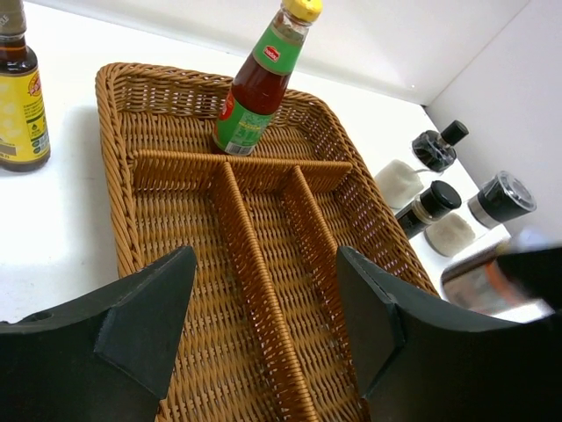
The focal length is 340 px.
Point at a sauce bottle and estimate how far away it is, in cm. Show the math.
Pixel: (255, 97)
Edge pixels: (243, 65), (286, 84)
Size in the image = √((286 - 243)² + (84 - 65)²) = 47 px
Actual size ≈ 4.5 cm
Distance = focal length × actual size / size in the image = 340 × 4.5 / 47 = 32.6 cm
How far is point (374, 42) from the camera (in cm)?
65.4
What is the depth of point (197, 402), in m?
0.25
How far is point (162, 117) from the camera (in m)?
0.40
